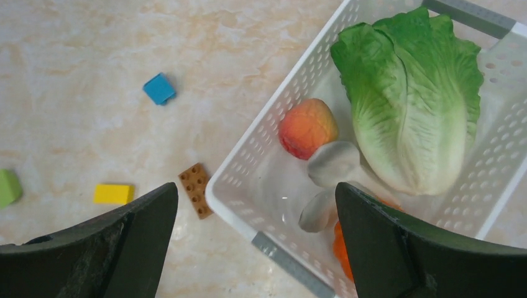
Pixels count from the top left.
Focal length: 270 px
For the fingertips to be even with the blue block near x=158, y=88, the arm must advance 0.21 m.
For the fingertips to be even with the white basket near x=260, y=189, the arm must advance 0.09 m.
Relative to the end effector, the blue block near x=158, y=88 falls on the left.
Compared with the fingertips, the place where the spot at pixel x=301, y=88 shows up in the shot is higher.
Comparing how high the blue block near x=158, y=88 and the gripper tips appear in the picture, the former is higher.
